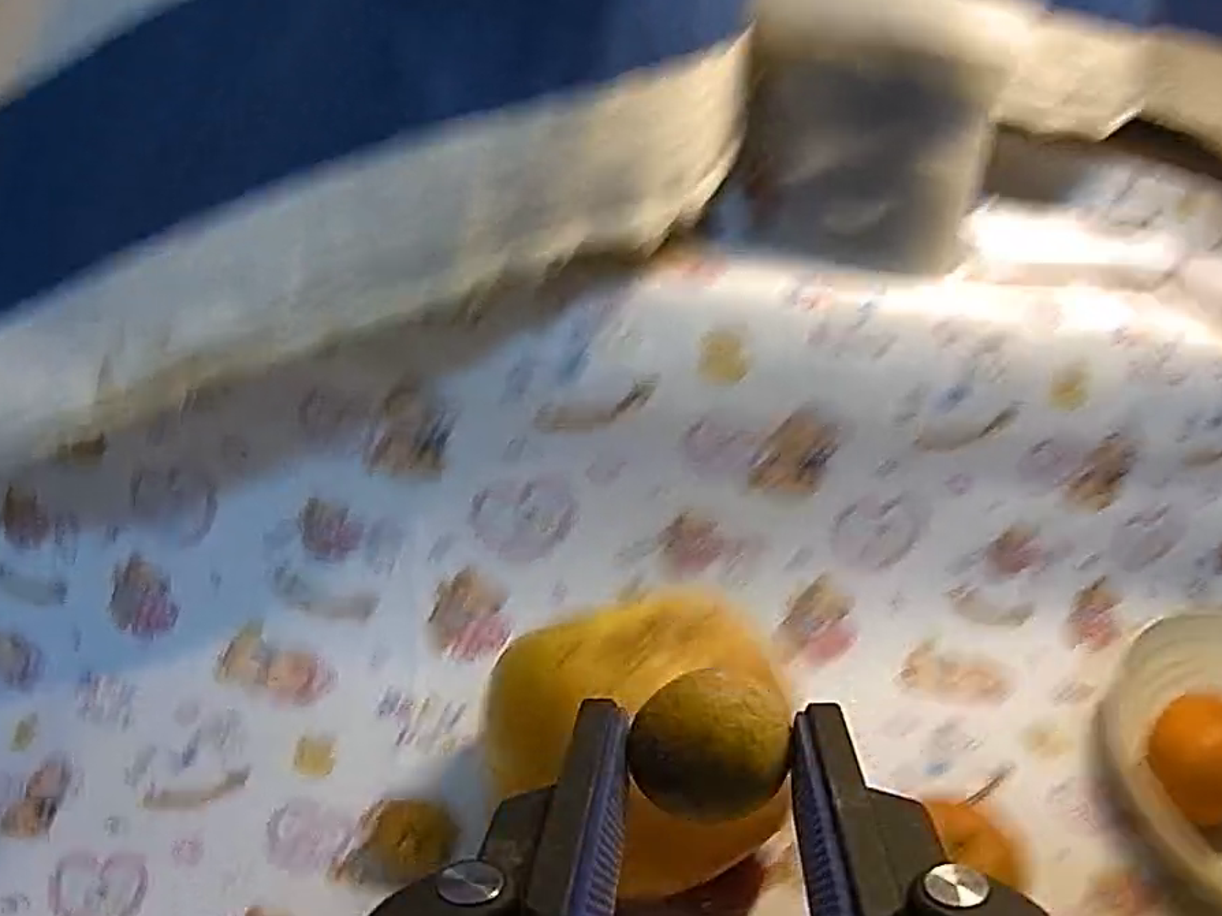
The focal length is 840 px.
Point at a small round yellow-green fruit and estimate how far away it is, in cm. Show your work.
Position in the image: (711, 770)
Edges: (709, 670), (709, 819)
Span in the image = 819 - 670 = 149 px
Real span ≈ 2.1 cm
Depth = focal length × real span / span in the image = 840 × 2.1 / 149 = 11.8 cm
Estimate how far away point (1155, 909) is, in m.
0.22
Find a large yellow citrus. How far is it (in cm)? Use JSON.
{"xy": [566, 674], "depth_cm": 19.3}
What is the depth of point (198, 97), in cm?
17.1
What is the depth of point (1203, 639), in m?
0.32
